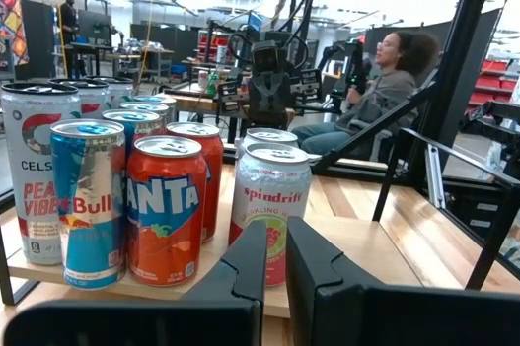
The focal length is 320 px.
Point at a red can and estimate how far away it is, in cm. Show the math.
Position in the image: (166, 162)
Endpoints: (126, 209), (202, 211)
Apparent size = sqrt((202 - 126)**2 + (211 - 209)**2) = 76 px
Real size ~ 6.3 cm
Distance from the camera = focal length * real size / apparent size = 320 * 6.3 / 76 = 26.5 cm
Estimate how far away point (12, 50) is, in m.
4.611
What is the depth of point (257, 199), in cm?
27.0
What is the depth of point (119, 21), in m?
4.724
